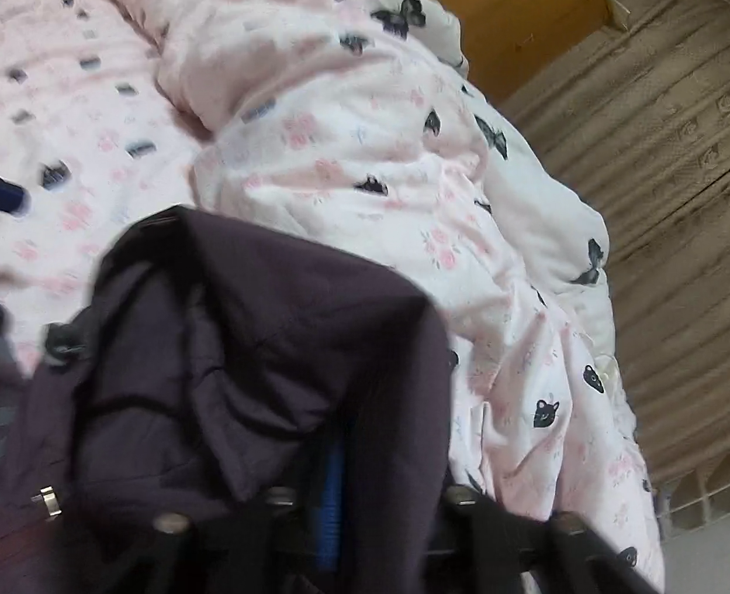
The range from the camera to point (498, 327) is 25.4 centimetres.
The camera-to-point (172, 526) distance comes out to 5.7 centimetres.
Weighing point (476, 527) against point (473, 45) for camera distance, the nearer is point (476, 527).
